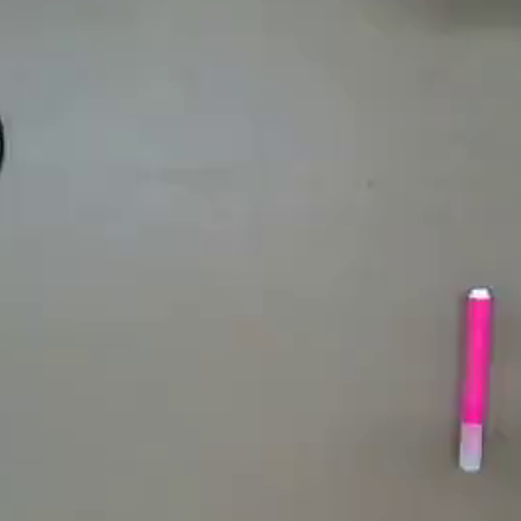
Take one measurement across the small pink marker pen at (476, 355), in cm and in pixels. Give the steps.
Physical size ≈ 13.2 cm
Edges: (470, 471), (481, 289)
Size in the image = sqrt((481 - 470)^2 + (471 - 289)^2) = 182 px
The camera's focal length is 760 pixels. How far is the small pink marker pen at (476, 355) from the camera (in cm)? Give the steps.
Distance from the camera = focal length * physical size / size in the image = 760 * 13.2 / 182 = 55.1 cm
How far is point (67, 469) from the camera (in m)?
0.578
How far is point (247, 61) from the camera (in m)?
0.525
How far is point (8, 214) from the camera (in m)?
0.548
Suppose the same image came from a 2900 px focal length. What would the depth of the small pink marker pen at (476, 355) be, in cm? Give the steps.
Distance from the camera = focal length * physical size / size in the image = 2900 * 13.2 / 182 = 210.3 cm
